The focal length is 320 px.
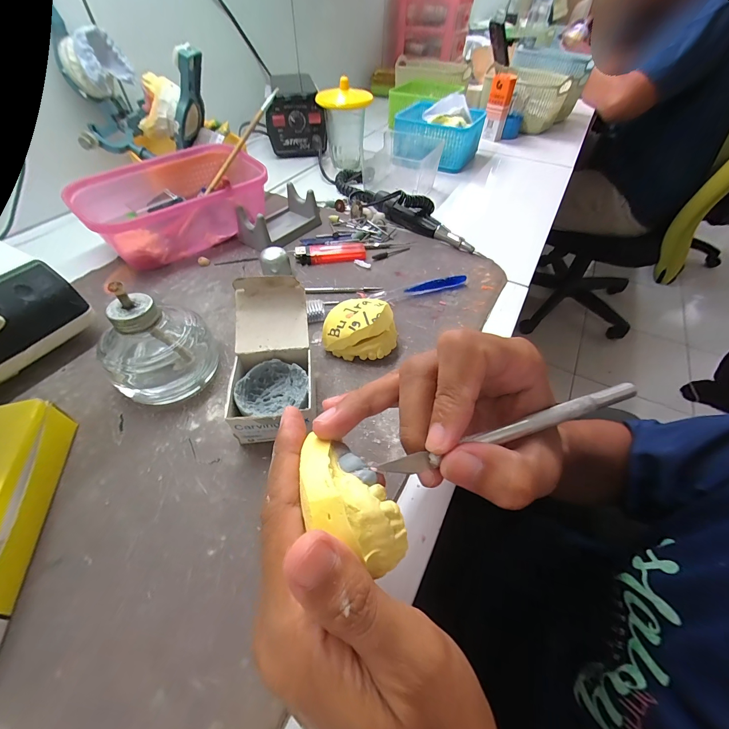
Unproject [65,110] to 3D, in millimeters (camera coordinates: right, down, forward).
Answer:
(-340, -288, 366)

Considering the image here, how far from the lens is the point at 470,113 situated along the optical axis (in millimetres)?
557

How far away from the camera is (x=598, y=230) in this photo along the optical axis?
1.071m

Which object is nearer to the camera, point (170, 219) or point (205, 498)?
point (205, 498)

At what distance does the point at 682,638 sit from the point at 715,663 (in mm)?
40

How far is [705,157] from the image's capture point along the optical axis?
904 millimetres

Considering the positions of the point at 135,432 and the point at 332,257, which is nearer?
the point at 135,432

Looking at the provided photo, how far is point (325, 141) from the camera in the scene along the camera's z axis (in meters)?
0.554

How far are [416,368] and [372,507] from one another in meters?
0.059

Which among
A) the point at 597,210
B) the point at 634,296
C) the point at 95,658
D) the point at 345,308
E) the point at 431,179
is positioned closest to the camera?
the point at 95,658

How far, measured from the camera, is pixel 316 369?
0.886 feet

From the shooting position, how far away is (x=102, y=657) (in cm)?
15.5

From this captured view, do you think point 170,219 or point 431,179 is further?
point 431,179

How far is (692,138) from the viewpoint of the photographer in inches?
34.35

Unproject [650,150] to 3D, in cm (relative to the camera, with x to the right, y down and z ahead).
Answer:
(79.6, -59.4, 89.7)

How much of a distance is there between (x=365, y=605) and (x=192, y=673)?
0.122 metres

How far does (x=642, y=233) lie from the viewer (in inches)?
42.09

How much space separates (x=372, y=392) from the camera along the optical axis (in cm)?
14.8

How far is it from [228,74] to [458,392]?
0.782m

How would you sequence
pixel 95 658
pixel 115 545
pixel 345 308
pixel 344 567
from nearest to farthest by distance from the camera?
pixel 344 567, pixel 95 658, pixel 115 545, pixel 345 308

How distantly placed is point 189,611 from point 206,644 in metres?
0.018

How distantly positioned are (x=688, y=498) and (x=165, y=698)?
0.365 m

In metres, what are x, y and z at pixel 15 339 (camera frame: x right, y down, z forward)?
(-0.256, -0.018, 0.236)
